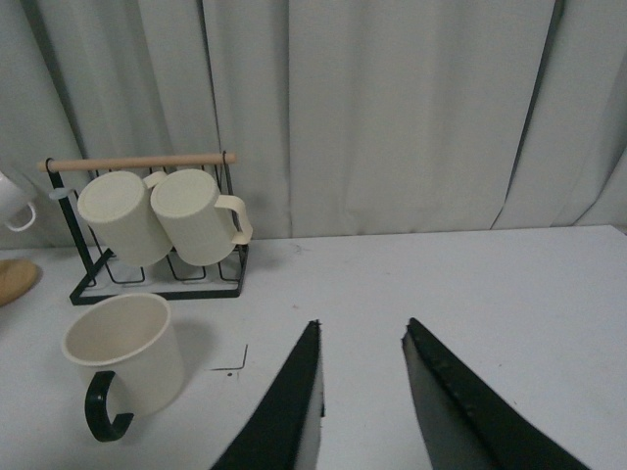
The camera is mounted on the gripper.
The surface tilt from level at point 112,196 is 30 degrees.
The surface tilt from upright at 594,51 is 6 degrees.
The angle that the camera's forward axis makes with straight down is 60 degrees.
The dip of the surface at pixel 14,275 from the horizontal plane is 2 degrees.
